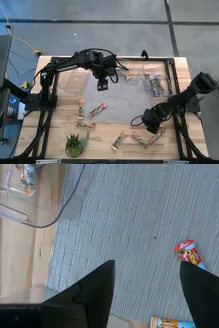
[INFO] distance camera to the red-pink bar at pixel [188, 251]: 329 millimetres
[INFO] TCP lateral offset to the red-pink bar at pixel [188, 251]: Right 89 millimetres
